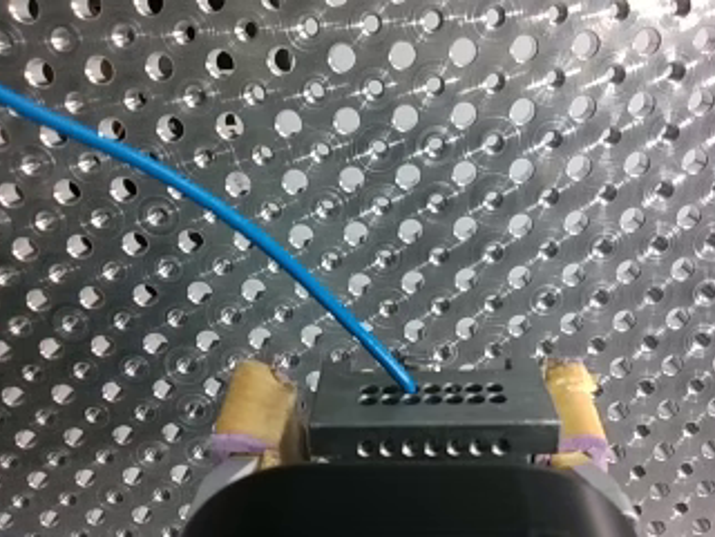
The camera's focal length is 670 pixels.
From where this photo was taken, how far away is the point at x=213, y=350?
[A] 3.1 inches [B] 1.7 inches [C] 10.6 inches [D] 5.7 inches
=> C
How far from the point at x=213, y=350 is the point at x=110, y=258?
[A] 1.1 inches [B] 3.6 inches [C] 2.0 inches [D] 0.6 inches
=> C
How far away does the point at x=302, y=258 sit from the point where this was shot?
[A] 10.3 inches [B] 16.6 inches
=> A
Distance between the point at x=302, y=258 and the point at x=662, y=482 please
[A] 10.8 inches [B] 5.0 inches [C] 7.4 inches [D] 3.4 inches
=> C
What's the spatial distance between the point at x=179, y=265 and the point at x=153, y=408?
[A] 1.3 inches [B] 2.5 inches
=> B
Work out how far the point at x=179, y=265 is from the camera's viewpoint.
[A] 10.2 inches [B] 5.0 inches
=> A
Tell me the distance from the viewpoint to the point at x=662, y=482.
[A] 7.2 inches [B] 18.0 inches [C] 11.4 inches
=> C
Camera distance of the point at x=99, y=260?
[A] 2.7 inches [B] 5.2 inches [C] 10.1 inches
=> C
